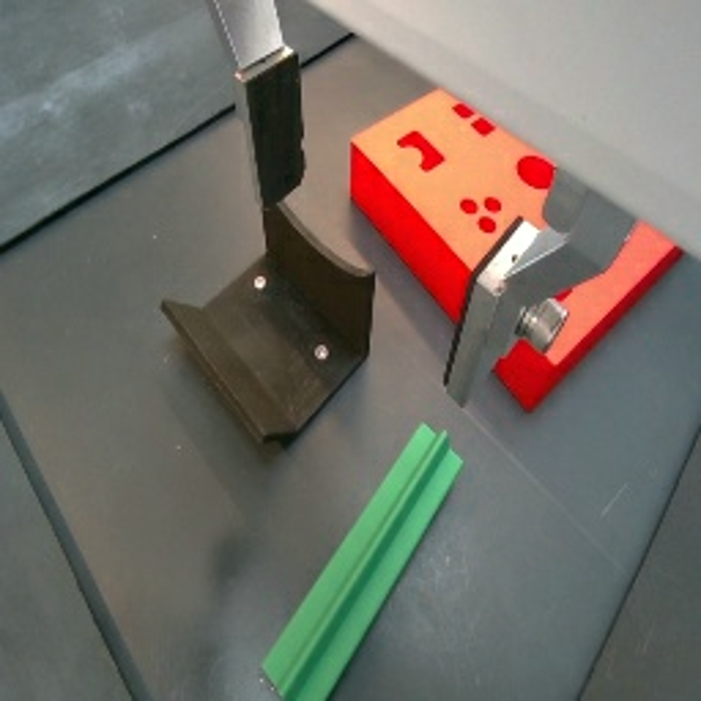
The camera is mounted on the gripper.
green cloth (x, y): no green cloth in view
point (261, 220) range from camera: 40.9 cm
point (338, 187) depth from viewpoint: 43.1 cm
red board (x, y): (453, 193)
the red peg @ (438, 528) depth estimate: not in view
